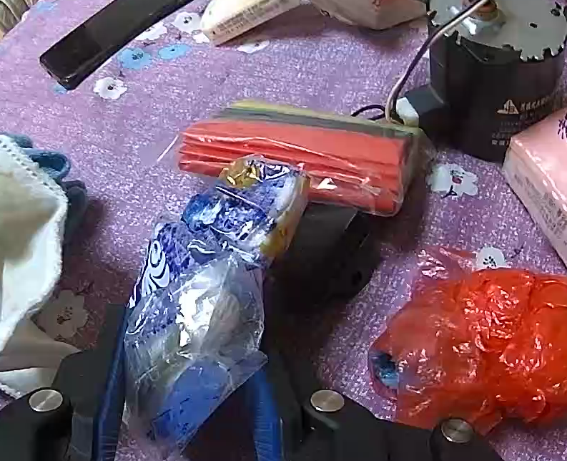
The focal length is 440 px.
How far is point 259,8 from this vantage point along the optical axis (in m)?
0.224

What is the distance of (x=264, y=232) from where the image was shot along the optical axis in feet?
0.354

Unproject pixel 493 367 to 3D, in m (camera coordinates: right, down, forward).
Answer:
(0.051, 0.032, 0.093)

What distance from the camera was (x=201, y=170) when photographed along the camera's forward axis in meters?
0.159

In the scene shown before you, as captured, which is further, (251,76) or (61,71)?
(61,71)

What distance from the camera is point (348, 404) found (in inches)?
3.34

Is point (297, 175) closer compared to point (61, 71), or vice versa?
point (297, 175)

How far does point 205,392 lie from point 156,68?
220mm

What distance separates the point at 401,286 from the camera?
14.5cm

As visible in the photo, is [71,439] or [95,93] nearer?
[71,439]

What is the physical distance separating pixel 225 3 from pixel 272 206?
0.592 ft

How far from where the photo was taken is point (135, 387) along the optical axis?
9.6cm

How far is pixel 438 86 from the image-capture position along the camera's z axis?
0.159 metres

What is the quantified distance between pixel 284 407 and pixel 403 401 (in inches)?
1.26

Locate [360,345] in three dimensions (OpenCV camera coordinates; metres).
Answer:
(0.026, 0.036, 0.136)

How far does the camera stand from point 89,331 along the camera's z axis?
6.10 inches

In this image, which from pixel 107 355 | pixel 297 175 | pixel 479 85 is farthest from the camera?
pixel 479 85

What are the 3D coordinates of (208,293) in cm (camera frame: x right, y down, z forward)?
(-1.7, 1.4, 10.0)

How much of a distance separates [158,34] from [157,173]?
0.430 ft

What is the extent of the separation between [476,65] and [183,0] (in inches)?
9.18

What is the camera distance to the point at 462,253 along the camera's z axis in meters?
0.145

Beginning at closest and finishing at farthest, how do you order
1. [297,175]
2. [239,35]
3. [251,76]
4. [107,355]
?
[107,355] → [297,175] → [251,76] → [239,35]

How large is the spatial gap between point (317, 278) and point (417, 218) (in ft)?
0.160
